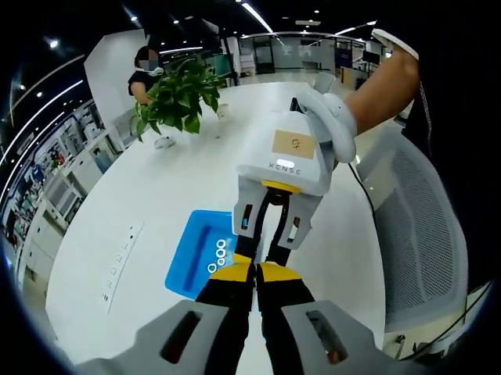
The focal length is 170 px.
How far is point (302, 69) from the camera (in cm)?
493.2
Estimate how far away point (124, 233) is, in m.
0.353
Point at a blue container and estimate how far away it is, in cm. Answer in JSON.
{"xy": [207, 230], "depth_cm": 33.7}
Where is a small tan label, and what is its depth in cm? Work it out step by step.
Position in the image: (291, 144)
Endpoints: (274, 140), (315, 148)
Apparent size = √((315 - 274)² + (148 - 140)²) = 42 px
Physical size ≈ 2.6 cm
Distance = focal length · physical size / apparent size = 170 · 2.6 / 42 = 10.5 cm
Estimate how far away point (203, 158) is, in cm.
54.6
